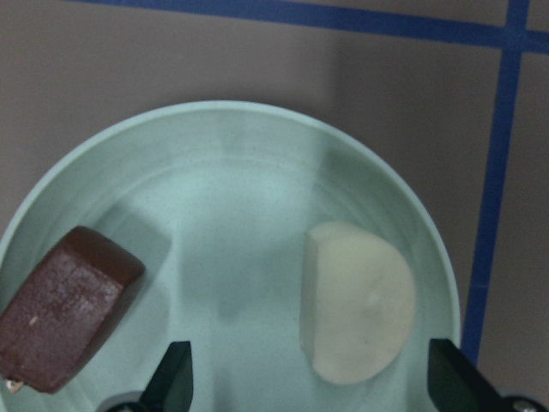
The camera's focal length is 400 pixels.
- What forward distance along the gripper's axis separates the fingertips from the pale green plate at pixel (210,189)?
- Around 25 mm to go.
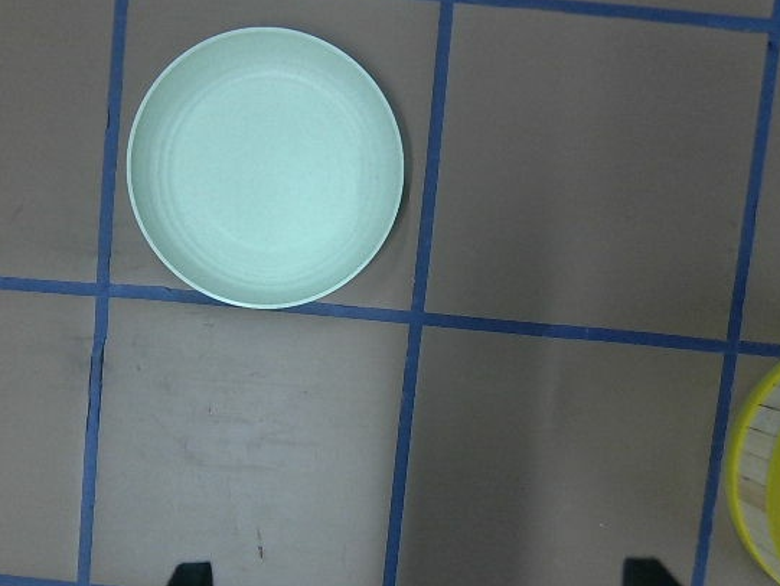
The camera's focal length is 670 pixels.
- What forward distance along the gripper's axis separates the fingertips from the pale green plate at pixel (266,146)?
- Around 359 mm to go.
